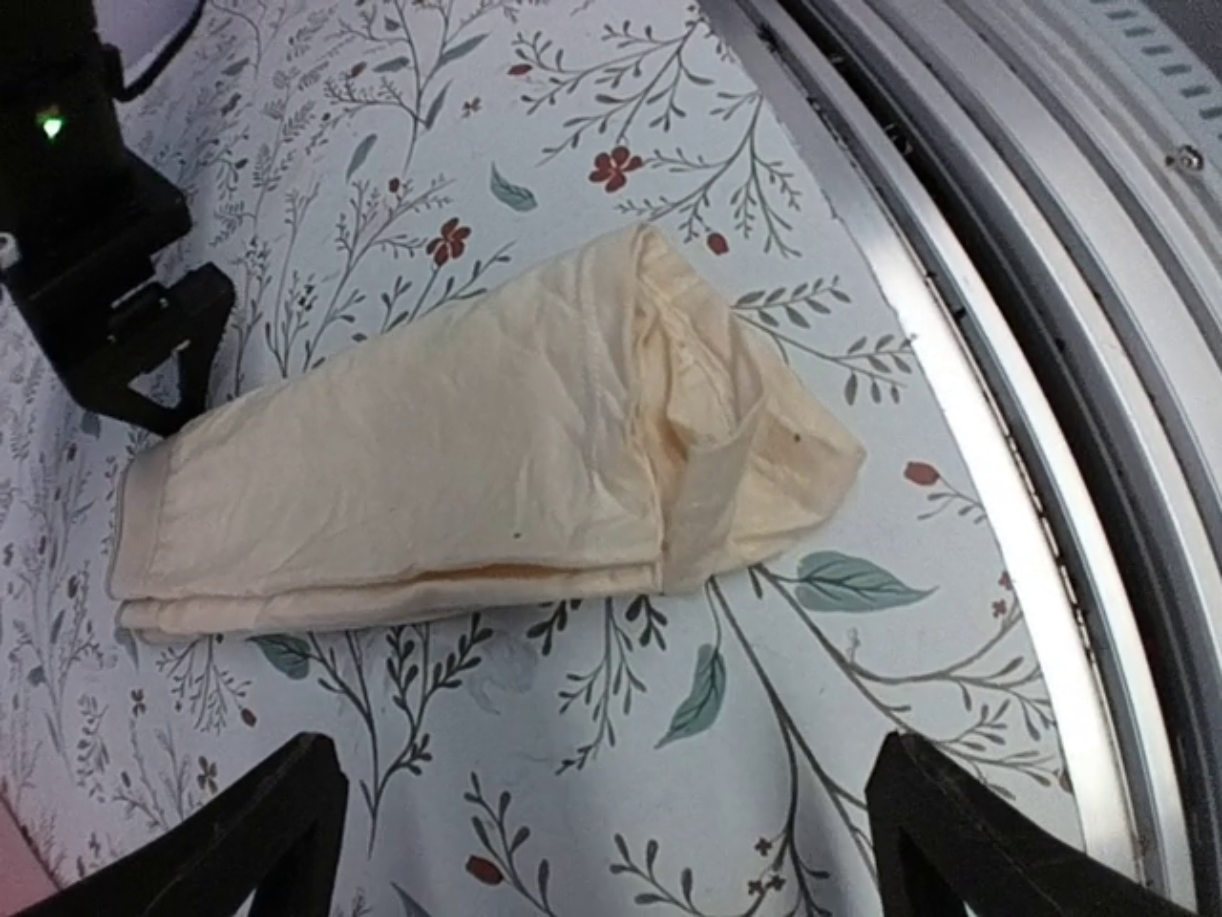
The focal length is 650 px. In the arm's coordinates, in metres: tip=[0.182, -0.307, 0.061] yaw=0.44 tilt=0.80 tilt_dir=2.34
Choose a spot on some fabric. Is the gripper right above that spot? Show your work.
Fabric: at (592, 434)
Going straight down, the gripper lands at: (686, 730)
Offset right in the image ≈ -0.017 m
Offset up in the image ≈ 0.071 m
Image right, in the arm's axes = (cos(yaw), sin(yaw)) = (cos(0.44), sin(0.44)) = (0.905, 0.426)
Image up, in the arm's axes = (-sin(yaw), cos(yaw)) = (-0.426, 0.905)
Move = offset right × image right + offset up × image up = -0.017 × (0.905, 0.426) + 0.071 × (-0.426, 0.905) = (-0.046, 0.057) m
New position = tip + move = (0.182, -0.307) + (-0.046, 0.057) = (0.136, -0.250) m
Length of the move = √((-0.046)² + 0.057²) = 0.073 m
Lined up (within 0.02 m)? 0.073 ≥ 0.02, so no
